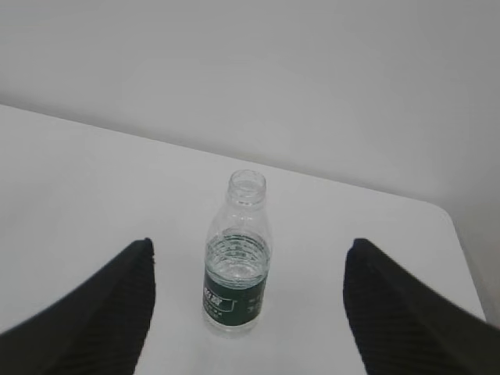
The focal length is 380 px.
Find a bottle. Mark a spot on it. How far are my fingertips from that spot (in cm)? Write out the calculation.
Where the fingertips would meet: pixel (248, 253), depth ≈ 12.1 cm
Bottle: pixel (238, 238), depth ≈ 31.8 cm
Ahead = object depth − fingertip depth = 31.8 − 12.1 = 19.7 cm
Right of the fingertips ≈ -1.0 cm
Down from the fingertips ≈ 2.9 cm
Straight-line distance = √(ahead² + right² + down²) = √(19.7² + (-1.0)² + 2.9²) = 19.9 cm
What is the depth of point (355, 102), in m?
0.54
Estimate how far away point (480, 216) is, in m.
0.61
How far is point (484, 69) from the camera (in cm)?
48.2
